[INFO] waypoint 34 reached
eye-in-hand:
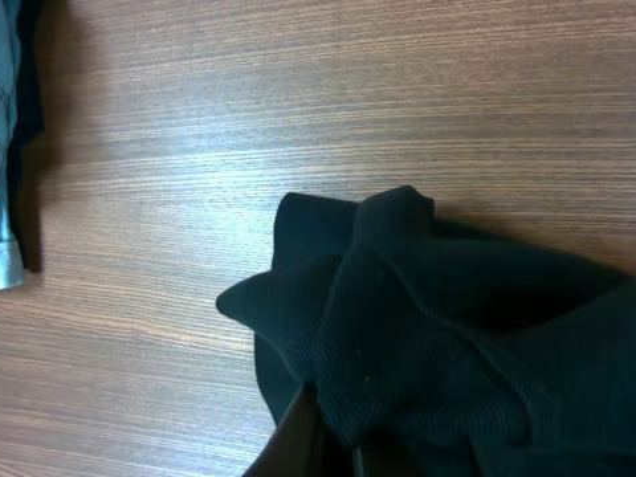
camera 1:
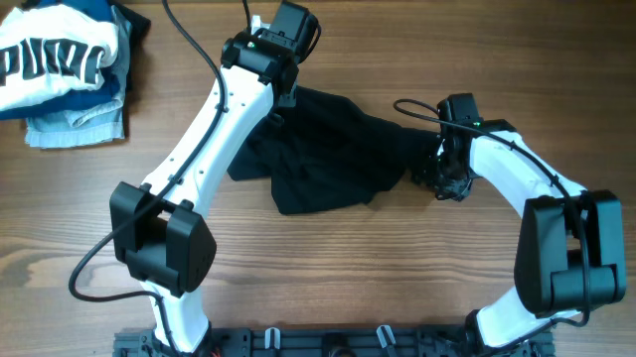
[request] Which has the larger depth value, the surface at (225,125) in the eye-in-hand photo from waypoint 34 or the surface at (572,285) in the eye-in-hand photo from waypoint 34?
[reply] The surface at (225,125) in the eye-in-hand photo from waypoint 34
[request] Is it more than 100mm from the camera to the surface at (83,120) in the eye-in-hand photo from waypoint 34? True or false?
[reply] True
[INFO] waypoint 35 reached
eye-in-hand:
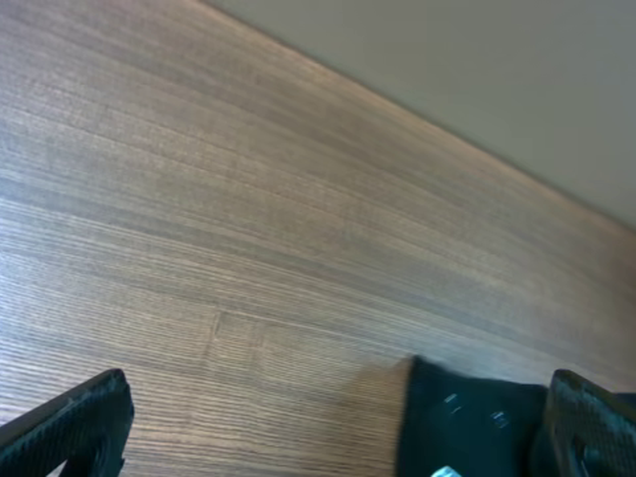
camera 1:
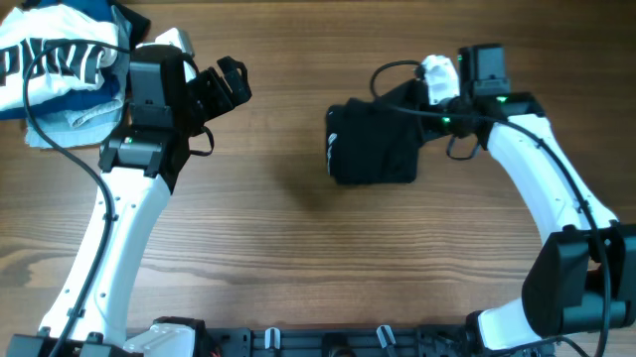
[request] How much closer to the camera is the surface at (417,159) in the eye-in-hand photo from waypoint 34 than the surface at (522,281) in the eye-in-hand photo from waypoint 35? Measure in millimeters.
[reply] 232mm
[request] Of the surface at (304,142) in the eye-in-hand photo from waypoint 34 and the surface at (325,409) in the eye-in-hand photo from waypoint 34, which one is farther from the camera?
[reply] The surface at (304,142) in the eye-in-hand photo from waypoint 34
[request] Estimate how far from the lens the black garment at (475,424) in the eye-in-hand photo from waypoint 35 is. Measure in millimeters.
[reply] 347mm
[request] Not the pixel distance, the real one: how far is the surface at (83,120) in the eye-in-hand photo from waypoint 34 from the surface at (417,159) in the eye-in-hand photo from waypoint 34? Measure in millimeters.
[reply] 260mm
